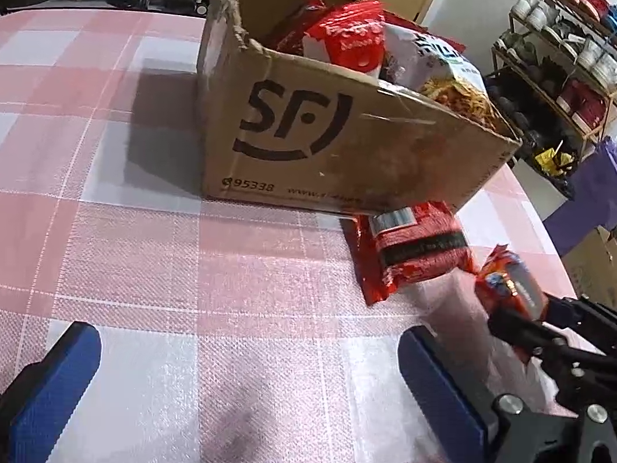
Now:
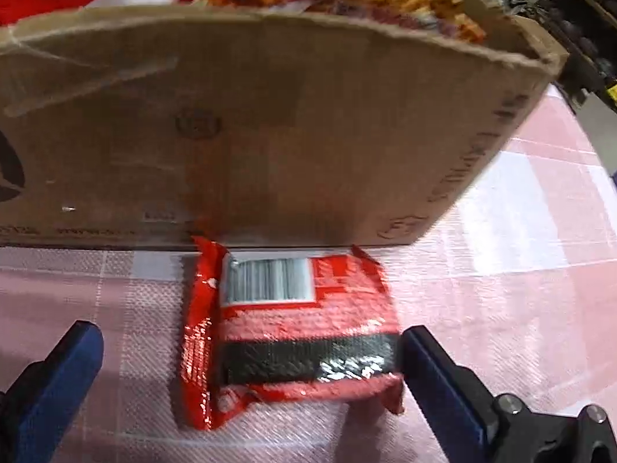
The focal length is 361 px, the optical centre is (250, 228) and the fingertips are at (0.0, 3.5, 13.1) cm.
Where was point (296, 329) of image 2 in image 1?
[412, 235]
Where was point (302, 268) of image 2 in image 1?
[407, 211]
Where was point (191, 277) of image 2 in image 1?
[352, 229]
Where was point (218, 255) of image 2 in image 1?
[362, 217]
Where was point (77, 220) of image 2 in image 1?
[312, 184]
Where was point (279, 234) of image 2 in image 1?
[392, 205]
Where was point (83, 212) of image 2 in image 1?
[323, 179]
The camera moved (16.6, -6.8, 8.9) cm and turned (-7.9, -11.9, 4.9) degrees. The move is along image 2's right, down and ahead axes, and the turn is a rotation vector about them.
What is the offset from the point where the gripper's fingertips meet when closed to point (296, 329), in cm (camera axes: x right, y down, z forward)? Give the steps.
Match in image 1: (412, 235)
Lens distortion: too large to triangulate
Depth by eye ≈ 12.4 cm
Right of the camera = (x - centre x) * depth / focal length = (296 - 250) * 12.4 / 361 = 1.6 cm
Down from the camera = (y - centre y) * depth / focal length = (329 - 228) * 12.4 / 361 = 3.5 cm
Offset = (right, down, depth) - fingertips = (1.6, 3.5, 12.4) - (0.0, 3.5, 13.1) = (1.6, 0.0, -0.7) cm
Would closing now pinch that exact spot? yes
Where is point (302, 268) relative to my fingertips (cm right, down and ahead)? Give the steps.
Match in image 1: (407, 211)
Lens distortion: too large to triangulate
Depth by eye ≈ 13.9 cm
Right of the camera = (x - centre x) * depth / focal length = (302 - 250) * 13.9 / 361 = 2.0 cm
Down from the camera = (y - centre y) * depth / focal length = (268 - 228) * 13.9 / 361 = 1.5 cm
Offset = (right, down, depth) - fingertips = (2.0, 1.5, 13.9) - (0.0, 3.5, 13.1) = (2.0, -2.0, 0.8) cm
Would closing now pinch that exact spot? maybe
